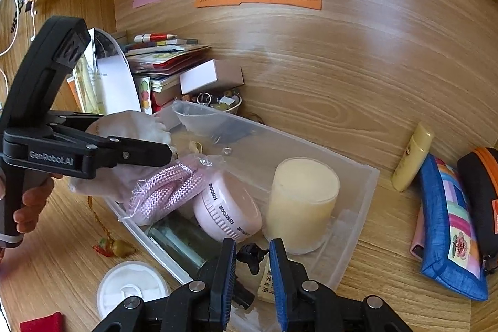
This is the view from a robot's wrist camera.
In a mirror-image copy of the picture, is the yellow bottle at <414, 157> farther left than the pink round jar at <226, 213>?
yes
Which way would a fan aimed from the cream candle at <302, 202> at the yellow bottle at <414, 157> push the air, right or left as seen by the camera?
right
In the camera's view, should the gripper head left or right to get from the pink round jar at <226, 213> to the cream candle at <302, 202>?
right
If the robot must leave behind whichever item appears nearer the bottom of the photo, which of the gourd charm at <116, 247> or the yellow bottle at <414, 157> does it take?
the yellow bottle
